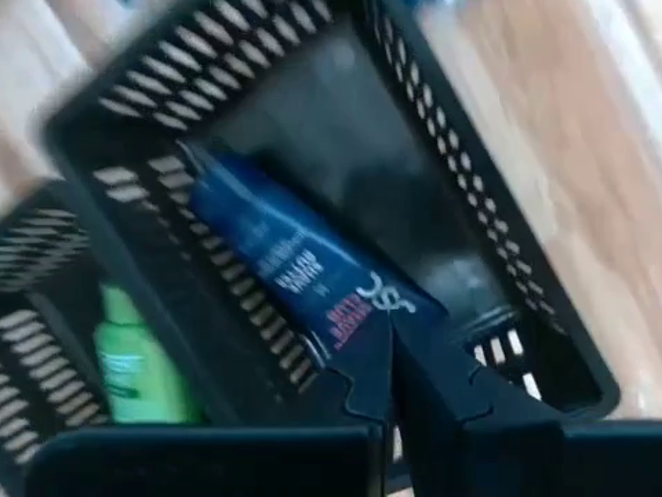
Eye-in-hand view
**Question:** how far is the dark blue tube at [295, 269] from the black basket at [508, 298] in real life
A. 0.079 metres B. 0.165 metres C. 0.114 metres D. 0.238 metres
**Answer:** A

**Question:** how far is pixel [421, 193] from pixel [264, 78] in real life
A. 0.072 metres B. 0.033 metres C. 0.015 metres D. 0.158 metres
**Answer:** A

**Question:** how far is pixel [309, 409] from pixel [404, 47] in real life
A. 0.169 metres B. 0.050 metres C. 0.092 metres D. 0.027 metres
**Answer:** C

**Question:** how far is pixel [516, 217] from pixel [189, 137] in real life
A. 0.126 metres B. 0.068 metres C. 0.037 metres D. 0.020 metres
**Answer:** A

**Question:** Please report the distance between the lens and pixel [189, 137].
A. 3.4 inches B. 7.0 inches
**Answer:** B

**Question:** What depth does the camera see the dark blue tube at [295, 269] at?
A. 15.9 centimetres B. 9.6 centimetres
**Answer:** A

